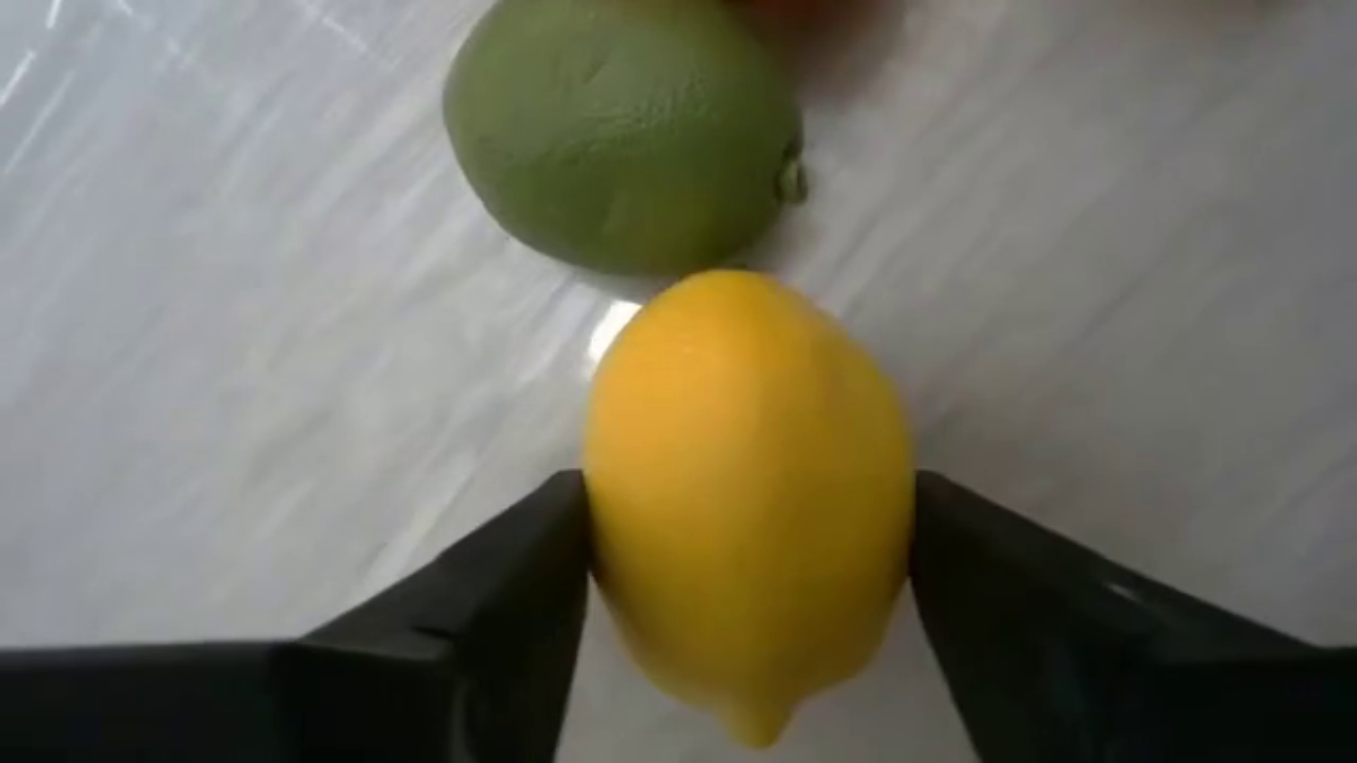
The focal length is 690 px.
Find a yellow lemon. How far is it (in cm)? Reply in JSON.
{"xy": [751, 456], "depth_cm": 8.3}
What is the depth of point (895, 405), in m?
0.098
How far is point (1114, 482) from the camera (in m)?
0.127
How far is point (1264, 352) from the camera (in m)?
0.125
